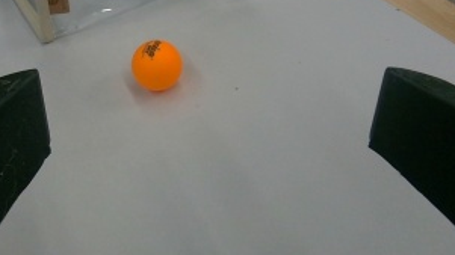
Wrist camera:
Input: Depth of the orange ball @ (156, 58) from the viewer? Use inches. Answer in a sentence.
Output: The range from the camera to the orange ball @ (156, 58) is 9.6 in.
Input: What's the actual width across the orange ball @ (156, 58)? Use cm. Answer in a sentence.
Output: A gripper closing on the orange ball @ (156, 58) needs an opening of about 3.8 cm.
